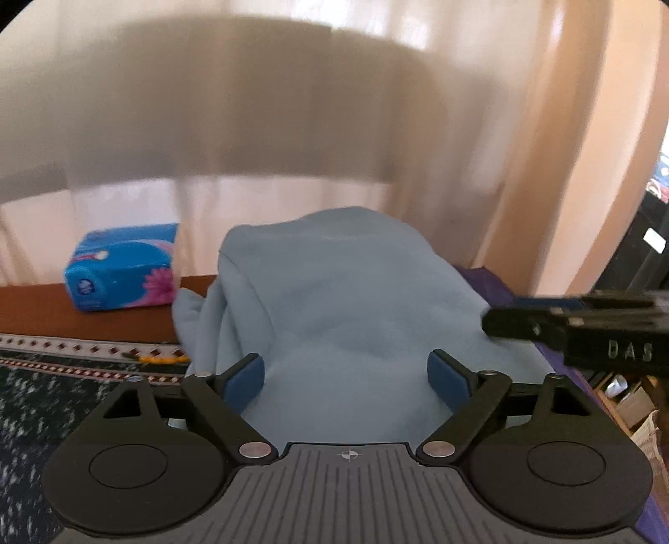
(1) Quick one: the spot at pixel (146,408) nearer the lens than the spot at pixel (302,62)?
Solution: Yes.
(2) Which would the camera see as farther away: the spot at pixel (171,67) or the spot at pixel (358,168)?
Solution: The spot at pixel (358,168).
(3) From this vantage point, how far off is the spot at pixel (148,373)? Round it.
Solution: Around 22 cm.
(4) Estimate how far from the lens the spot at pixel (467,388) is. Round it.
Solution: Around 10 cm.
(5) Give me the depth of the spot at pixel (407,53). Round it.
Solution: Around 33 cm.
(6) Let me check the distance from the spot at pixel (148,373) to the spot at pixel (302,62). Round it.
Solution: Around 37 cm.
